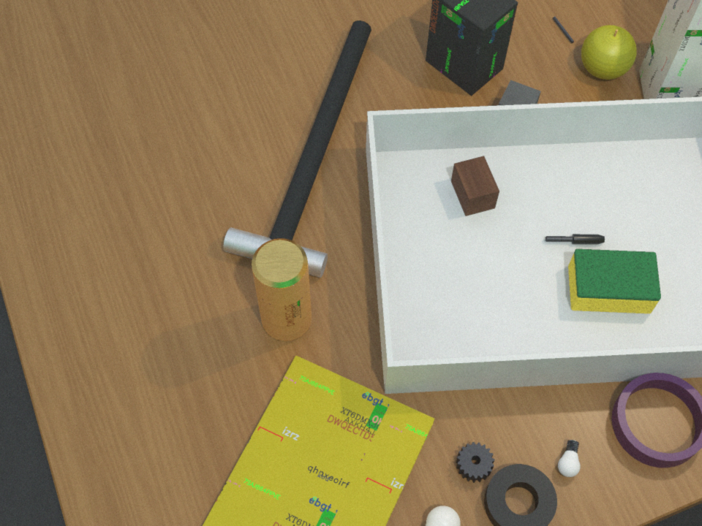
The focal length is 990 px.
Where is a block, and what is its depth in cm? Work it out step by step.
Position in the image: (474, 185)
Edges: (465, 161), (485, 210)
Span in the image = √((485 − 465)² + (210 − 161)²) = 53 px
Physical span ≈ 5.9 cm
Distance = focal length × physical span ÷ span in the image = 990 × 5.9 ÷ 53 = 110.2 cm
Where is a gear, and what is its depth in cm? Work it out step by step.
Position in the image: (477, 456)
Edges: (467, 480), (482, 445)
Span in the image = √((482 − 467)² + (480 − 445)²) = 38 px
Physical span ≈ 3.7 cm
Distance = focal length × physical span ÷ span in the image = 990 × 3.7 ÷ 38 = 96.4 cm
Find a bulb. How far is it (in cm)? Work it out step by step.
Position in the image: (570, 459)
Edges: (569, 440), (569, 476)
Span in the image = 476 − 440 = 36 px
Physical span ≈ 3.7 cm
Distance = focal length × physical span ÷ span in the image = 990 × 3.7 ÷ 36 = 101.8 cm
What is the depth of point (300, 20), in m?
1.244
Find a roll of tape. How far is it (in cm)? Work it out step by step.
Position in the image: (527, 482)
Edges: (485, 494), (556, 494)
Span in the image = 556 − 485 = 71 px
Physical span ≈ 6.8 cm
Distance = focal length × physical span ÷ span in the image = 990 × 6.8 ÷ 71 = 94.8 cm
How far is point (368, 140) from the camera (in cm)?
109.9
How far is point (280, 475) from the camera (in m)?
0.966
